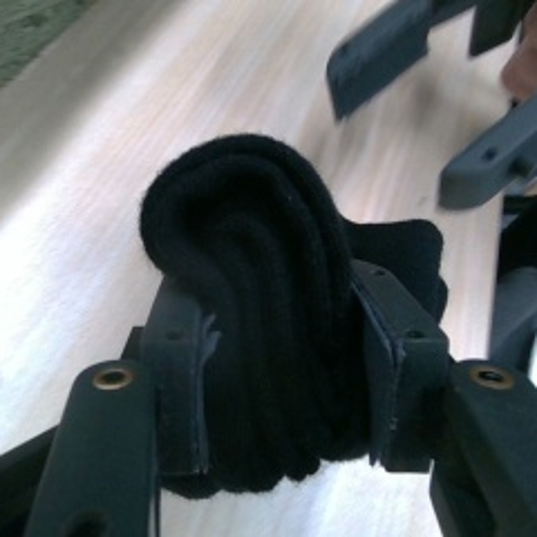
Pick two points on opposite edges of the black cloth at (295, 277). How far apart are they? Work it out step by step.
Real size ~ 5.9 cm
Opposite edges: (283, 144), (313, 472)
Apparent size = sqrt((313 - 283)**2 + (472 - 144)**2) = 329 px
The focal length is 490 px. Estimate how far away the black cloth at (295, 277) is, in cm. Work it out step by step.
Distance from the camera = focal length * real size / apparent size = 490 * 5.9 / 329 = 8.8 cm
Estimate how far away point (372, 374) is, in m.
0.083
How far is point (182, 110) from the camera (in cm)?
18.1
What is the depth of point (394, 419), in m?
0.075
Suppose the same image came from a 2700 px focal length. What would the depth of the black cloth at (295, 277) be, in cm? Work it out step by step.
Distance from the camera = focal length * real size / apparent size = 2700 * 5.9 / 329 = 48.4 cm
